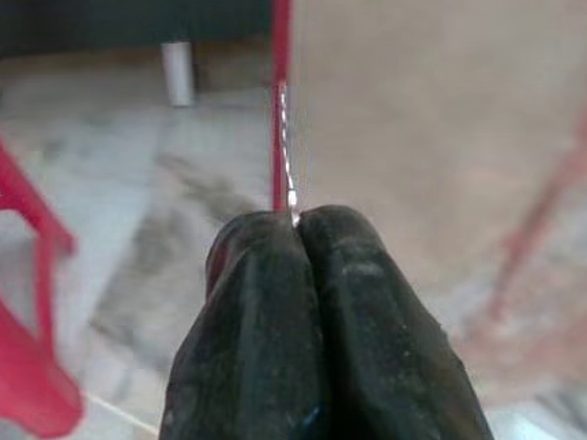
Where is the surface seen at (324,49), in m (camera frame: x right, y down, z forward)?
(0.010, -0.054, 0.174)

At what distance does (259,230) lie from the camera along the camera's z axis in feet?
0.26

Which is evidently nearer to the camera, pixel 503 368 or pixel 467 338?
pixel 467 338

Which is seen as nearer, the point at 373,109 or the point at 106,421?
the point at 373,109

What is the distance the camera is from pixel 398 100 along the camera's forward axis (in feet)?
0.66

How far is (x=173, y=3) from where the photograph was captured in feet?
2.64

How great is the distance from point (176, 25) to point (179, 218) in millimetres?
309

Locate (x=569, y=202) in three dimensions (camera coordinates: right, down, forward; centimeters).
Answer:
(14.2, -0.9, 29.0)

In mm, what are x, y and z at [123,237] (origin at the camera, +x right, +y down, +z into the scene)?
(-280, 28, 887)

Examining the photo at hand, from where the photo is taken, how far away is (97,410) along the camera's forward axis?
73.3 cm

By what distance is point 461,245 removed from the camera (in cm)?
29.5

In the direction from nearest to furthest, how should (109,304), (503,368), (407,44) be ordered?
(407,44), (503,368), (109,304)

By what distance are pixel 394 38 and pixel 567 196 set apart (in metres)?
0.16

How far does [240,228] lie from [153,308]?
2.558 ft

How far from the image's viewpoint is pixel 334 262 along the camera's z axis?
0.07 meters

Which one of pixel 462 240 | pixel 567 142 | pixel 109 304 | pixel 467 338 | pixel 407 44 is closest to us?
pixel 407 44

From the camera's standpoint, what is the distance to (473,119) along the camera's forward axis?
0.22 m

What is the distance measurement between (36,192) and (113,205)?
0.560 ft

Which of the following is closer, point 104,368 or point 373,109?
point 373,109

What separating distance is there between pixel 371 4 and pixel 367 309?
12.8cm

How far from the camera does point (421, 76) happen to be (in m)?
0.20

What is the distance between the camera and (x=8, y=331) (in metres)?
0.56

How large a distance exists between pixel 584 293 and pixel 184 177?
70.9 cm
